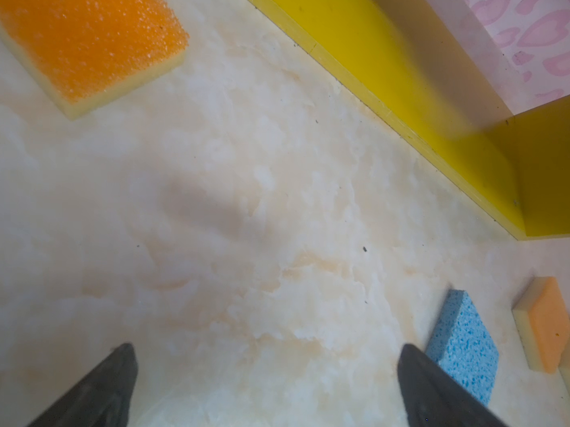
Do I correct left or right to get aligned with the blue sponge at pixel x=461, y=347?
Right.
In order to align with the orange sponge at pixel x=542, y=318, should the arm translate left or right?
Right.
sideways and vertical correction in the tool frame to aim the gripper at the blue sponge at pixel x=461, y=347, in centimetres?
Right 17.1 centimetres, down 11.8 centimetres.
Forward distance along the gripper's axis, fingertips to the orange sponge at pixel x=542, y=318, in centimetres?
~16.7 centimetres.
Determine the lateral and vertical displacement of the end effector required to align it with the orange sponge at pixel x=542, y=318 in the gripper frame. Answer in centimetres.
Right 33.6 centimetres, down 17.1 centimetres.
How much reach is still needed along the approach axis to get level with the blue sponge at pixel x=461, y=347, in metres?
~0.092 metres.
